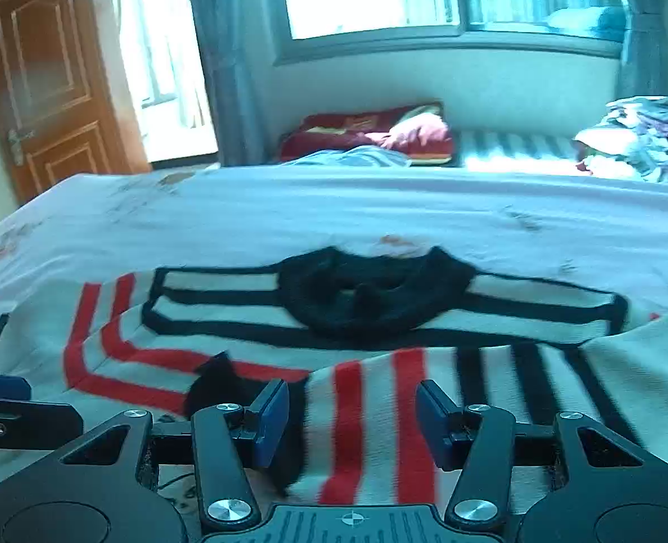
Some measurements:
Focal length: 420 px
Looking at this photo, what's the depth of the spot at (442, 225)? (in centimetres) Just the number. 40.8
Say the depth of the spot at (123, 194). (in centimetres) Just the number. 62.7
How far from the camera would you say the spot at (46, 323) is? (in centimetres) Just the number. 32.3
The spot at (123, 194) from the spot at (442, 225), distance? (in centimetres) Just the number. 51.3
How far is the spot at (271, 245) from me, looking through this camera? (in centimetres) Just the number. 41.8
